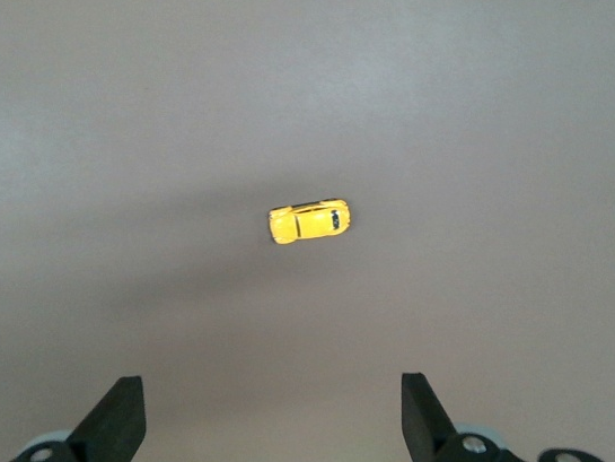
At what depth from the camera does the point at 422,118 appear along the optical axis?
1.880ft

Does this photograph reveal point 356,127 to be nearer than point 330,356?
Yes

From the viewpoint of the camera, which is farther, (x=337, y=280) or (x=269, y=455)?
(x=269, y=455)

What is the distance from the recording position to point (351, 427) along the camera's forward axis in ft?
2.227

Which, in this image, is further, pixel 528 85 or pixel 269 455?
pixel 269 455

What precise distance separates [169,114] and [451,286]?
45.6 centimetres

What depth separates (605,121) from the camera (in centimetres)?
57.3

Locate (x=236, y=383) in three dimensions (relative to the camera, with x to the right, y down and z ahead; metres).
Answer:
(-0.107, 0.230, 0.661)

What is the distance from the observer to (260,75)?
1.837 ft

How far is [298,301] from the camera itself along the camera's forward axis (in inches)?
24.86

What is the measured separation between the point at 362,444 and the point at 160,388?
0.324 meters

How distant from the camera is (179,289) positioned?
62.7 centimetres

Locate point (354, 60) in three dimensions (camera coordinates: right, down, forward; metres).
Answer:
(0.061, -0.219, 0.556)

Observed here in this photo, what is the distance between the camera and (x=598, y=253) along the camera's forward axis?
0.615m

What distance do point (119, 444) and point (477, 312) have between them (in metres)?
0.592

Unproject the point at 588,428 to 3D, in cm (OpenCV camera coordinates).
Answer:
(43.4, 30.5, 67.9)

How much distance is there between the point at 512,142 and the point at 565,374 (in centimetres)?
36.0

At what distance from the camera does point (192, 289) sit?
2.058ft

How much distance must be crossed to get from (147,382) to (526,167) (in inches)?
24.69

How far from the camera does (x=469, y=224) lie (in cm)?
60.6

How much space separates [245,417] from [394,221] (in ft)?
1.229
